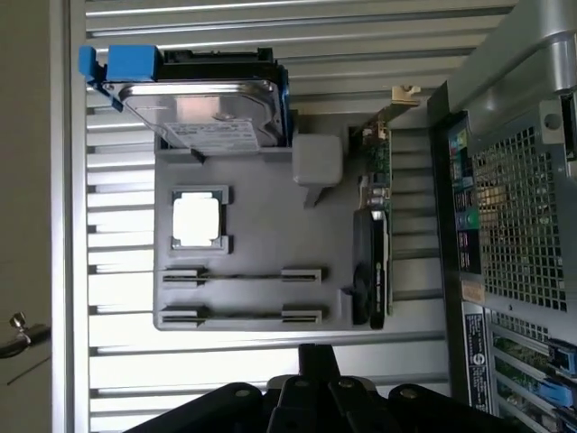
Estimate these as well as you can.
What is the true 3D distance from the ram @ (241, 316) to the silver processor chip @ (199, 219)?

3.9 inches

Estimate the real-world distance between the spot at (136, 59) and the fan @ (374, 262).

7.9 inches

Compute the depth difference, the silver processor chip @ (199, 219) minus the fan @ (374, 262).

2.6 inches

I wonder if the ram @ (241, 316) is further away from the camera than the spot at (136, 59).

Yes

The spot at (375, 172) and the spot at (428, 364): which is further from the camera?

The spot at (428, 364)

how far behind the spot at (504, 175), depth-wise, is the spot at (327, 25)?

4.6 inches

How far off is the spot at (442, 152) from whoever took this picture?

13.1 inches

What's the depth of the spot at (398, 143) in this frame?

14.0 inches

